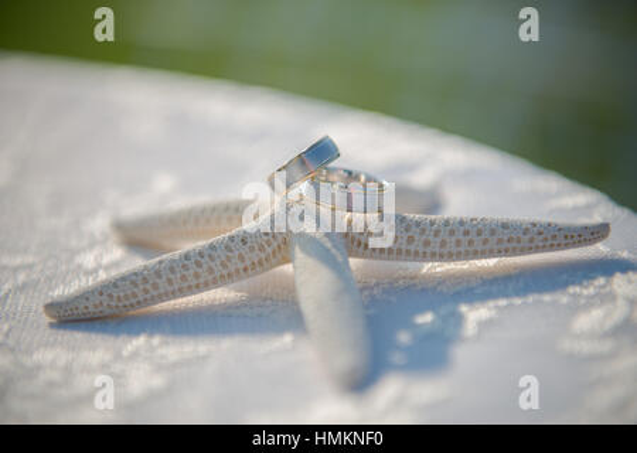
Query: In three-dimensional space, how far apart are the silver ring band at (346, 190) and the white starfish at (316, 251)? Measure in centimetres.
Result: ~1.9 centimeters
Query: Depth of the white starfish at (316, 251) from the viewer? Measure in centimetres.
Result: ~20.2 centimeters
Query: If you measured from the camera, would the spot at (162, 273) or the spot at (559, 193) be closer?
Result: the spot at (162, 273)
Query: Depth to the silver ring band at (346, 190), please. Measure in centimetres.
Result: ~21.2 centimeters
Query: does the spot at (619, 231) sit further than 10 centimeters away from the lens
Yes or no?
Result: yes
